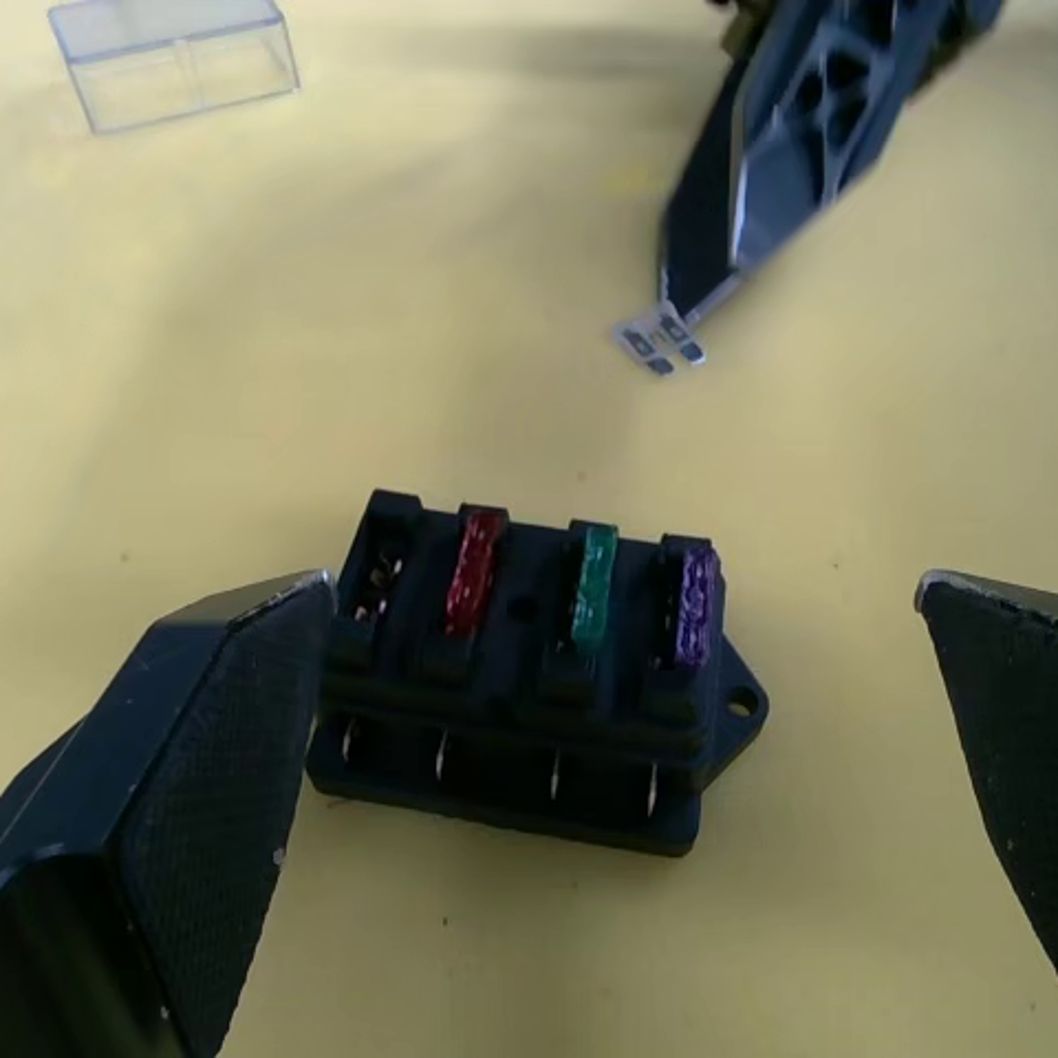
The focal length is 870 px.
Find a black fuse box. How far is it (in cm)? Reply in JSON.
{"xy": [530, 677], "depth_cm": 12.2}
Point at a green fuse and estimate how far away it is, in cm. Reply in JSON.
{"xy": [598, 552], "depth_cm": 12.6}
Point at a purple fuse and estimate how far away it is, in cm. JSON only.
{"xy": [702, 560], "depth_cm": 12.5}
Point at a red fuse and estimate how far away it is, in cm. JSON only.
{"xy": [466, 600], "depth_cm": 12.1}
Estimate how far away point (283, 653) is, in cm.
8.5
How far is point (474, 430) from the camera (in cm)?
18.8
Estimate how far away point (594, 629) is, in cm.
11.8
